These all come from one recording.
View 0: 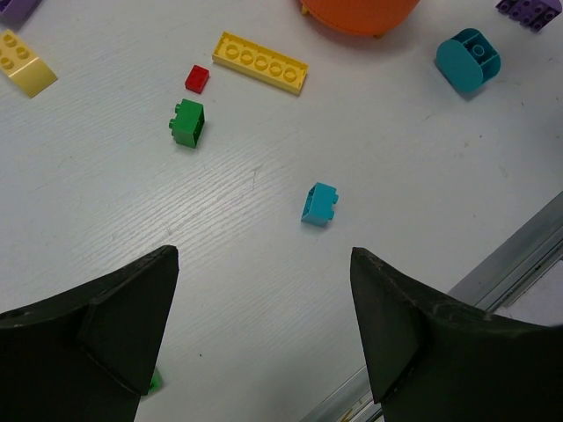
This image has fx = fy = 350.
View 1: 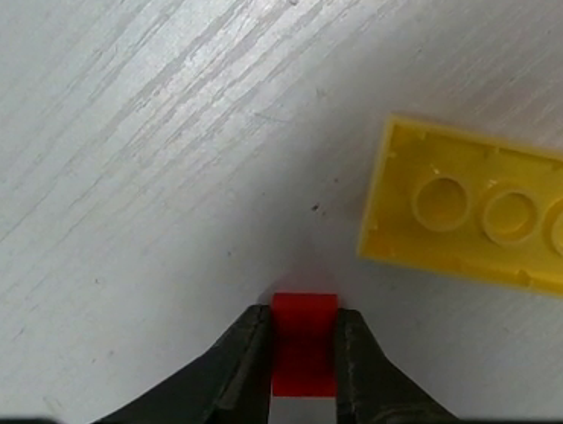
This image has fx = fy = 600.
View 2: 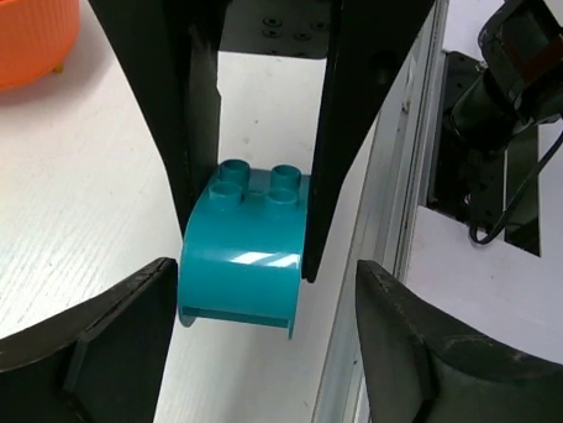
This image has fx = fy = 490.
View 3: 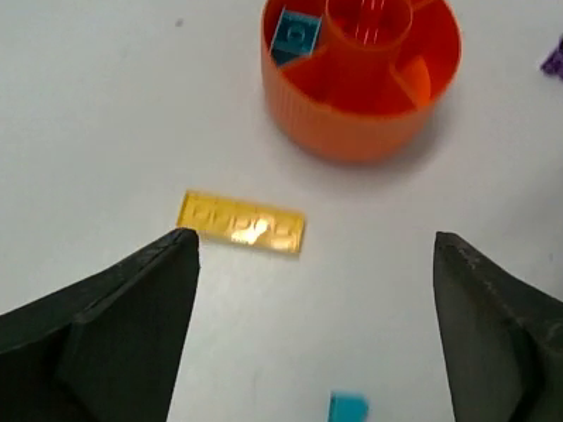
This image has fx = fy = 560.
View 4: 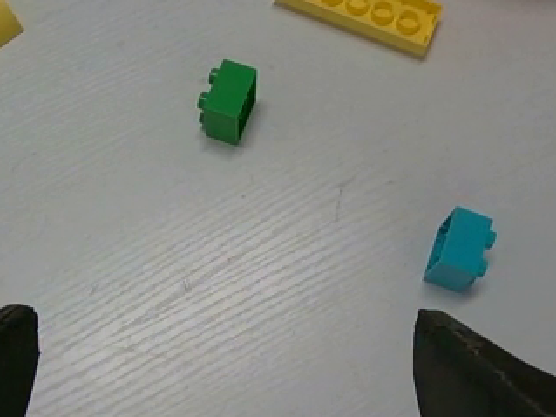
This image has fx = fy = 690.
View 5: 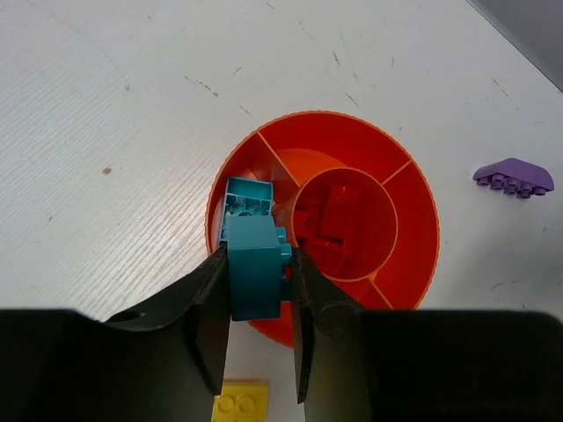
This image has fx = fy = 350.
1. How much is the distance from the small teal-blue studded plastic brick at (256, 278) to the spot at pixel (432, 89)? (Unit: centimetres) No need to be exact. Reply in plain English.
It comes to 31 centimeters.
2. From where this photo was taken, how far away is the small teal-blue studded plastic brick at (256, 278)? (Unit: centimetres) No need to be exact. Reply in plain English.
Looks like 13 centimeters.
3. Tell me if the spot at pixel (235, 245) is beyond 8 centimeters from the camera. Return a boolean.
True
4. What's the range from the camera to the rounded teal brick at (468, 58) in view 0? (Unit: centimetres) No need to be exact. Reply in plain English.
That's 36 centimeters.
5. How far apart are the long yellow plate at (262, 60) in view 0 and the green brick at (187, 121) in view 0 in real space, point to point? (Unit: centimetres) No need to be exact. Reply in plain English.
That's roughly 11 centimeters.
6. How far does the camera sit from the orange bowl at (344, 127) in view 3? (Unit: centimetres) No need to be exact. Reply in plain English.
Depth: 39 centimeters.
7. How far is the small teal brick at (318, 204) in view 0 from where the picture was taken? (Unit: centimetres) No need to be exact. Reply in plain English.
I'd estimate 31 centimeters.
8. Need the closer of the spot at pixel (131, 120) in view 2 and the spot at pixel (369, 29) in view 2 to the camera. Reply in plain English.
The spot at pixel (369, 29) in view 2 is closest.
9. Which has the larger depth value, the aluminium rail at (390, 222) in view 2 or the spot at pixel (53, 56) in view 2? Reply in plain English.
The aluminium rail at (390, 222) in view 2 is further.
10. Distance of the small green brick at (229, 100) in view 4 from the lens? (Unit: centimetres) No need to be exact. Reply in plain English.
36 centimeters or so.
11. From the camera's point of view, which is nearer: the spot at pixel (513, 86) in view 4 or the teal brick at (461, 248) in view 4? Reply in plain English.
The nearer one is the teal brick at (461, 248) in view 4.
